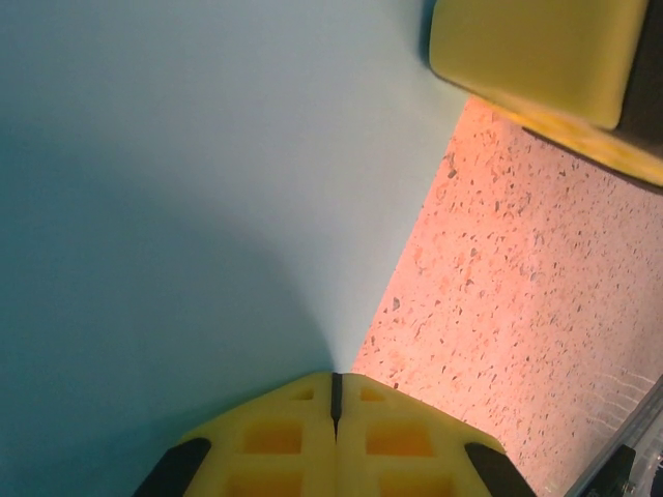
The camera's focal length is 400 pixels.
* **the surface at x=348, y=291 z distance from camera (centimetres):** 9
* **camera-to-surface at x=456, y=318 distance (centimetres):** 12
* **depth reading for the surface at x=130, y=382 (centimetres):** 7
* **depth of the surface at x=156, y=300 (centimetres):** 6
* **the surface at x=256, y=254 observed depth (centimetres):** 7
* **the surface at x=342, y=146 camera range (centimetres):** 8
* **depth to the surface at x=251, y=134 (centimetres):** 7
